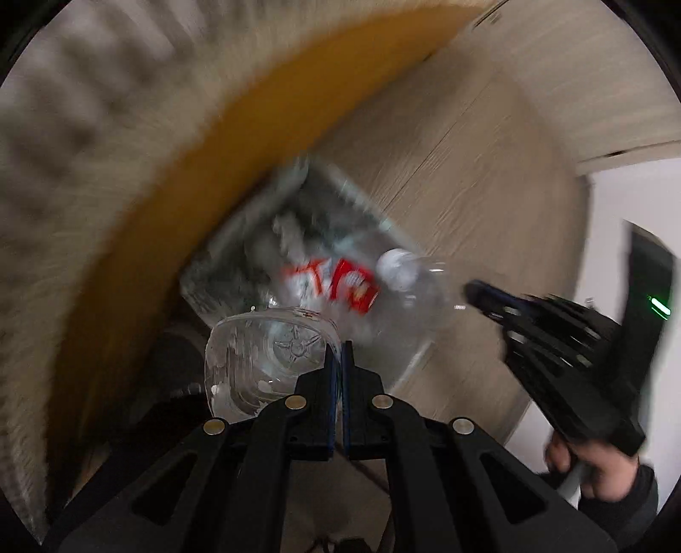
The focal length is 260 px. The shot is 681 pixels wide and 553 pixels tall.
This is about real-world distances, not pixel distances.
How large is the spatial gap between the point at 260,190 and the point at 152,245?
13.4 centimetres

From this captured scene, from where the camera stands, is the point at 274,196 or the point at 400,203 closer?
the point at 274,196

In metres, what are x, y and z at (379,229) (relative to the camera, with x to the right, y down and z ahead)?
(0.050, -0.066, 0.299)

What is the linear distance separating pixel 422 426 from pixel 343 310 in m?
0.351

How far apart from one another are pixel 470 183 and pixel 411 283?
0.496 m

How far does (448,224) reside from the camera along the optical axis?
53.1cm

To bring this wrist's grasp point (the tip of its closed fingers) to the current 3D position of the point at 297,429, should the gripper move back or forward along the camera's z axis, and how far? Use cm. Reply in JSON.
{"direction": "back", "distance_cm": 5.9}

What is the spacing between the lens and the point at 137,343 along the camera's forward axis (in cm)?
25.1

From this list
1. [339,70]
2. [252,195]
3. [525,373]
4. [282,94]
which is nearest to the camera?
[525,373]

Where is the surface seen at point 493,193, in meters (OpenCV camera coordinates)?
(0.415, -0.243, 0.571)

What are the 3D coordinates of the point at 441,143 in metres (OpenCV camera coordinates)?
(0.250, -0.340, 0.522)

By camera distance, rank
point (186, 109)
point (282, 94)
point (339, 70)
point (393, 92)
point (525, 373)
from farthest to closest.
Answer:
point (393, 92) → point (339, 70) → point (282, 94) → point (525, 373) → point (186, 109)

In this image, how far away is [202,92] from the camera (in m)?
0.072

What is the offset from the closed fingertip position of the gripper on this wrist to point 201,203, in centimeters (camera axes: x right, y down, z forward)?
(-10.1, -9.7, 4.1)

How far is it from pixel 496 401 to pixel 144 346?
2.814ft

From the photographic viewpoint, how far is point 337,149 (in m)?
0.458

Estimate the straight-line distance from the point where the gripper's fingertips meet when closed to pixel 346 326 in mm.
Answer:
289

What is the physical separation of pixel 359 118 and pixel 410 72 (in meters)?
0.262

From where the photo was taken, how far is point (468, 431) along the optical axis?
6.2 cm

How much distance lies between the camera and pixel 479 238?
21.96 inches

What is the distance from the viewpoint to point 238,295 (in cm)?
36.0

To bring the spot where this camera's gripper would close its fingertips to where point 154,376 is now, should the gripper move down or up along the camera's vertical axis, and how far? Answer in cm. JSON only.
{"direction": "down", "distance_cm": 11.5}

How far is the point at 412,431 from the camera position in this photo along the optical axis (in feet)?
0.214

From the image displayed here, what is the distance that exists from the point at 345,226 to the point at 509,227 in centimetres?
52.5

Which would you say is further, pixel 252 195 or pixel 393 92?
pixel 393 92

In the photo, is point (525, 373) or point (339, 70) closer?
point (525, 373)

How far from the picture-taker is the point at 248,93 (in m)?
0.104
